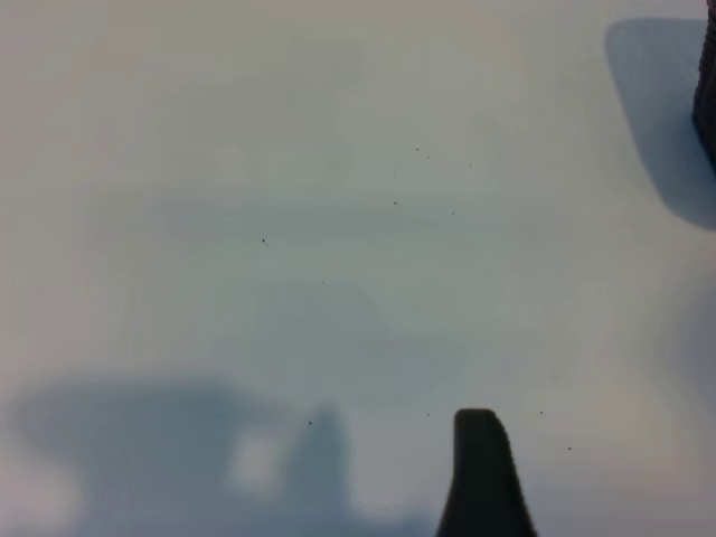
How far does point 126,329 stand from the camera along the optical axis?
0.839 feet

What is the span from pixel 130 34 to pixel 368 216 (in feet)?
0.595

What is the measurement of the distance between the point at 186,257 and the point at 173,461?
0.299ft

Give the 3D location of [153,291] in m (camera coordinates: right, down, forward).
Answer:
(-0.096, 0.017, 0.264)

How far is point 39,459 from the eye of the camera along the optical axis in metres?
0.230

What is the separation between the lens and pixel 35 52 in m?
0.326

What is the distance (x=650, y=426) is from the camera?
0.248 metres

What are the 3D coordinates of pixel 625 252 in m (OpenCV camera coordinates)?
(0.129, -0.001, 0.287)

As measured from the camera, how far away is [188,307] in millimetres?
262

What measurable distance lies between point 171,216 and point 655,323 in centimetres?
23.5

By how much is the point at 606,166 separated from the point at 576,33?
0.333 ft

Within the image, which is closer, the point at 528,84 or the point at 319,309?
the point at 319,309

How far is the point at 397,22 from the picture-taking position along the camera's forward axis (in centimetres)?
35.3

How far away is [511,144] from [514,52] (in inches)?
2.80

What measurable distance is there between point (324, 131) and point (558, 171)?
12.6cm

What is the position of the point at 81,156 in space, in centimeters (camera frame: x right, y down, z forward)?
(-14.4, -5.0, 29.6)

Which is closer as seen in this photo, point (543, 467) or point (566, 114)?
point (543, 467)

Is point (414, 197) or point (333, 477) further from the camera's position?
point (414, 197)

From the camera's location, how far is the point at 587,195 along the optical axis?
30.2 centimetres

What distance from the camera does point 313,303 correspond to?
10.44 inches

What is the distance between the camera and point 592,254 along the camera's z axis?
285 millimetres
